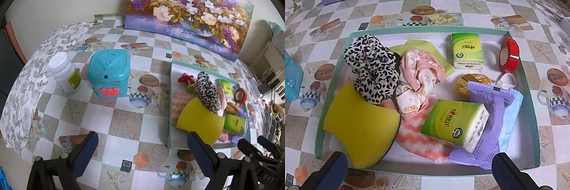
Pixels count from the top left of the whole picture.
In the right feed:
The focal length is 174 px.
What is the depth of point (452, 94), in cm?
25.0
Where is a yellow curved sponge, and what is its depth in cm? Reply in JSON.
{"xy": [360, 126], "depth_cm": 18.5}
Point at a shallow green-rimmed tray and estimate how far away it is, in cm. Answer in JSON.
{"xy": [532, 117], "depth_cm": 19.7}
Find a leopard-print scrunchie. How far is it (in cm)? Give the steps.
Pixel: (373, 68)
Edges: (357, 74), (395, 60)
Apparent size = sqrt((395 - 357)**2 + (74 - 60)**2) = 40 px
True size ~ 5.2 cm
Depth = focal length * true size / apparent size = 174 * 5.2 / 40 = 22.6 cm
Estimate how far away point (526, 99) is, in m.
0.216
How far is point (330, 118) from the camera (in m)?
0.206
